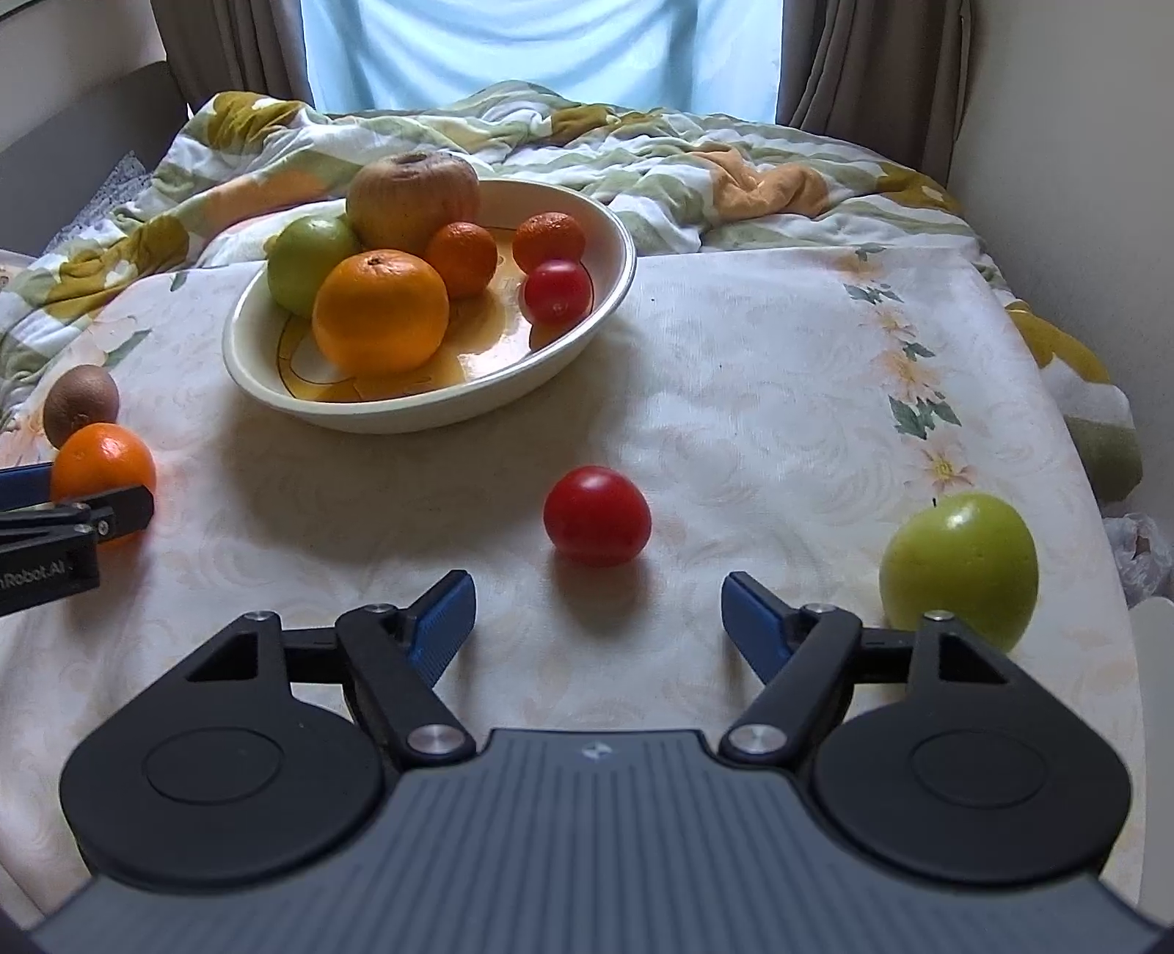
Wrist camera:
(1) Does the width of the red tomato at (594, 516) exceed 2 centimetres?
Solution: yes
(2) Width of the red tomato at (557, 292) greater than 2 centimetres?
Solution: yes
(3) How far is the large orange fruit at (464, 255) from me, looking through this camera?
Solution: about 23.7 centimetres
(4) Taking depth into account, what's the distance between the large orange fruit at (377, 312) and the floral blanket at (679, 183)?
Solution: about 58.5 centimetres
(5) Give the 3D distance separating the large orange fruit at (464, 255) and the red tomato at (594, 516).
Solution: about 14.7 centimetres
